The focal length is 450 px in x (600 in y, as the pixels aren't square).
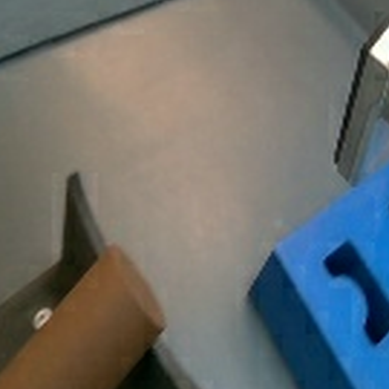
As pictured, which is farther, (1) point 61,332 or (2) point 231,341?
(2) point 231,341

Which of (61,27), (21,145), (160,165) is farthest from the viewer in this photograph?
(61,27)

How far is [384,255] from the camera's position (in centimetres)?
31.6

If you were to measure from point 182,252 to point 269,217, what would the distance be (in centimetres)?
7.9

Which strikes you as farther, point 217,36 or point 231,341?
point 217,36

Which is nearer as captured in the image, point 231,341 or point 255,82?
point 231,341

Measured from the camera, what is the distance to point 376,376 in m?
0.272

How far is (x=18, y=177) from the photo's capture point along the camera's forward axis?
0.324 metres

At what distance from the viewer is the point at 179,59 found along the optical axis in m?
0.422

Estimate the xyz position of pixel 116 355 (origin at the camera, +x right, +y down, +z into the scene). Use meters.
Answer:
(-0.034, 0.052, 0.206)

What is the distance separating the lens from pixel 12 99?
1.153 feet

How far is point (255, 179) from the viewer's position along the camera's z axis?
382 mm

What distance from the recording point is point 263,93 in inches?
17.06

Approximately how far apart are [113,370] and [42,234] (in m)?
0.127

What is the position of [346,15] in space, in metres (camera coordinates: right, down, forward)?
(0.192, -0.168, 0.538)

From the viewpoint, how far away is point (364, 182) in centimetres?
34.2

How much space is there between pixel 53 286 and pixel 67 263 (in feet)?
0.045

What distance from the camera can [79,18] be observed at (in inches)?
15.58

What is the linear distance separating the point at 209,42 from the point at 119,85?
0.106m

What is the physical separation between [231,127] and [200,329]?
0.147 meters

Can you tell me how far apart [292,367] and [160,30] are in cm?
26.1

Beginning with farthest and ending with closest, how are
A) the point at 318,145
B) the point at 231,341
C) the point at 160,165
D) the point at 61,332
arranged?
1. the point at 318,145
2. the point at 160,165
3. the point at 231,341
4. the point at 61,332

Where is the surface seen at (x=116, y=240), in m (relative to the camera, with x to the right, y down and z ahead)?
(-0.054, 0.023, 0.323)
